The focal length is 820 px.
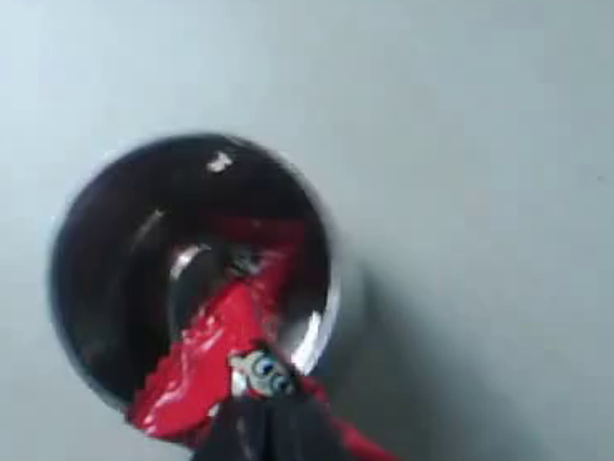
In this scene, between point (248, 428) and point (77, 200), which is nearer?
point (248, 428)

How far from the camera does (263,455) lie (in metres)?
0.10

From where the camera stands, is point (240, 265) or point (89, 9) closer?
point (240, 265)

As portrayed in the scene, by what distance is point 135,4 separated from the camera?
0.28 meters

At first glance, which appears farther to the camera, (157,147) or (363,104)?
(363,104)

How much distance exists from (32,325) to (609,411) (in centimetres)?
17.8

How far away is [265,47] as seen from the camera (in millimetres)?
275

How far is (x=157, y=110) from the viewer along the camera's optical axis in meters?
0.28

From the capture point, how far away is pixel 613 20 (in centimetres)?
26.1

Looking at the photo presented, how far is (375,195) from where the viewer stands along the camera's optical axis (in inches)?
10.21

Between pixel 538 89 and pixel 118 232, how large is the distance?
5.43 inches

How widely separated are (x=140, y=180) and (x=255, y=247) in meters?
0.04

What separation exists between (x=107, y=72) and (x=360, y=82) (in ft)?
0.28

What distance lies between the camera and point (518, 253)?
25.0 centimetres

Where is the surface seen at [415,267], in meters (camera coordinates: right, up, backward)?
(0.033, -0.011, -0.253)

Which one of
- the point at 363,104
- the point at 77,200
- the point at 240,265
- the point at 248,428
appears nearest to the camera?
the point at 248,428

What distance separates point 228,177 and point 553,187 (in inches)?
4.11

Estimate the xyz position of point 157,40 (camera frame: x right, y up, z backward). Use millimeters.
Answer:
(-51, 65, -281)

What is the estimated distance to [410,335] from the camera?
24.8 cm

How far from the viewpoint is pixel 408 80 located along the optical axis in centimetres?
26.6

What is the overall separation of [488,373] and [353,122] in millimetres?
89

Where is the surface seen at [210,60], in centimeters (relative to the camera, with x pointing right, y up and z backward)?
(-3.3, 5.7, -27.6)

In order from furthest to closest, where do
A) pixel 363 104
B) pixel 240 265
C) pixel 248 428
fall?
1. pixel 363 104
2. pixel 240 265
3. pixel 248 428
